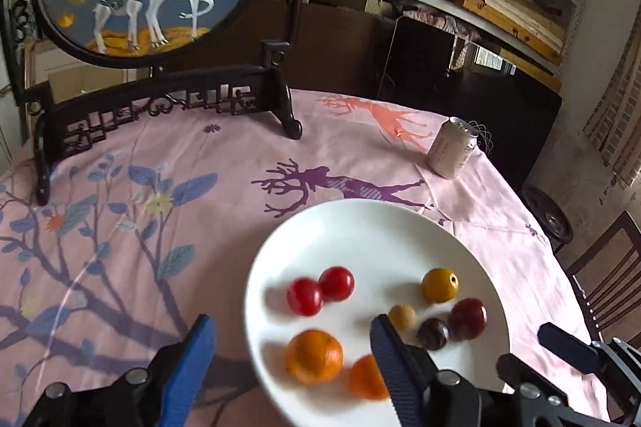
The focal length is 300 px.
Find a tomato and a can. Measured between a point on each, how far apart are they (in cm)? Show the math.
Tomato: at (303, 296), depth ≈ 22.8 cm
Can: at (454, 143), depth ≈ 38.7 cm
Difference across the image ≈ 30.6 cm
Depth difference = 38.7 − 22.8 = 15.9 cm
Straight-line distance = √(difference across the image² + depth difference²) = √(30.6² + 15.9²) = 34.5 cm
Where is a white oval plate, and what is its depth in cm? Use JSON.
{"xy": [389, 245], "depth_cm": 30.2}
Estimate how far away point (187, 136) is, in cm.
39.1
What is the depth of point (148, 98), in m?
0.351
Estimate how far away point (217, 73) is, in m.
0.360
